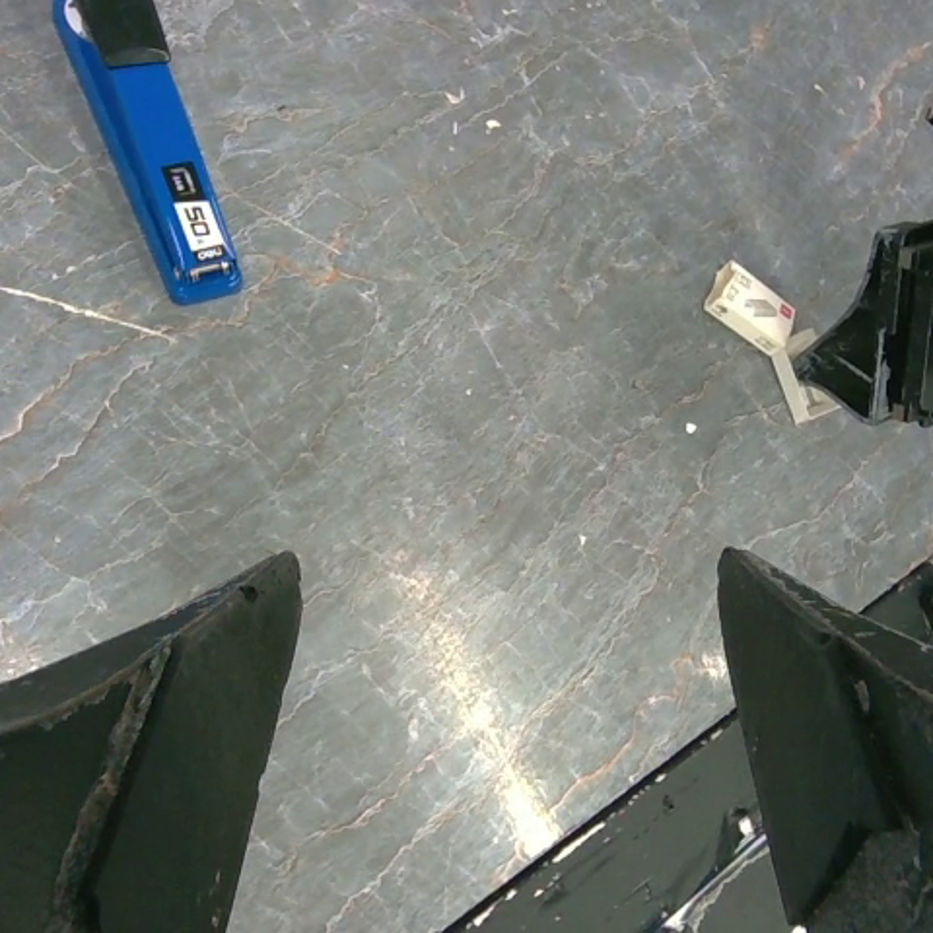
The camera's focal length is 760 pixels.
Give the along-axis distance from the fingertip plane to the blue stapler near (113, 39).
23.7cm
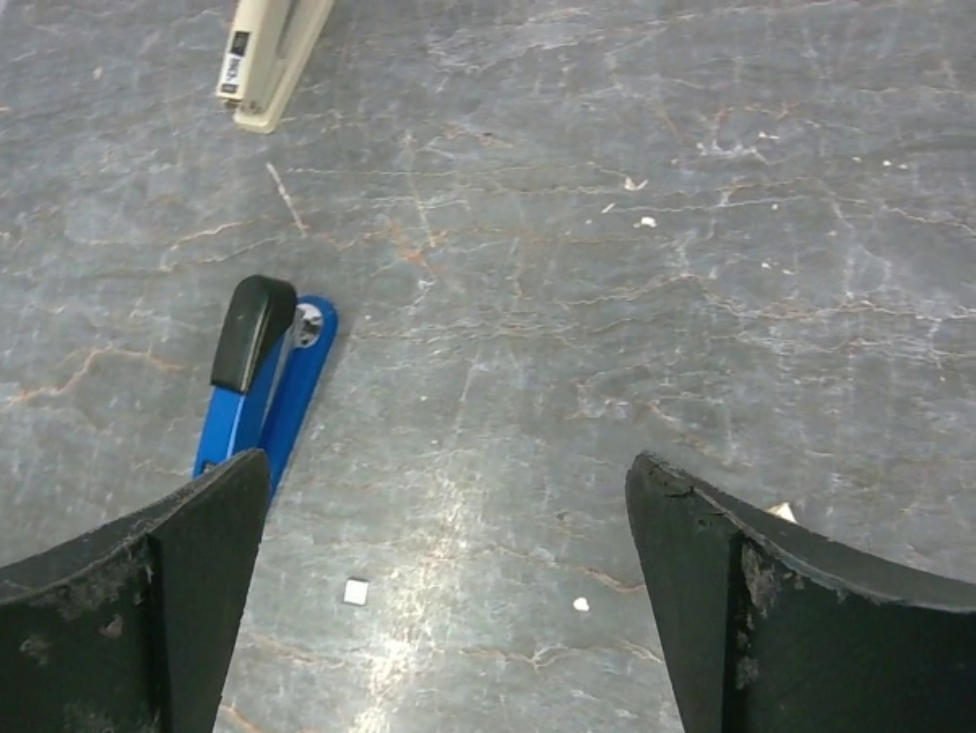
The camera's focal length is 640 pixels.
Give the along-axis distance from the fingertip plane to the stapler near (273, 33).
36.6cm
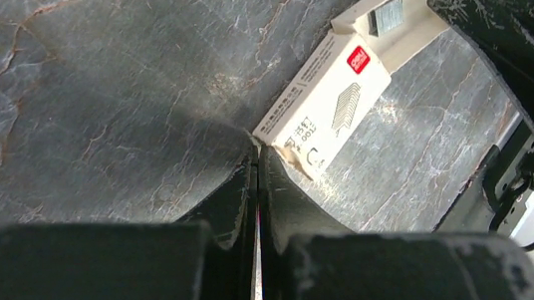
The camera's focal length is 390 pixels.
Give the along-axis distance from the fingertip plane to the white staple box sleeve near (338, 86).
1.8cm
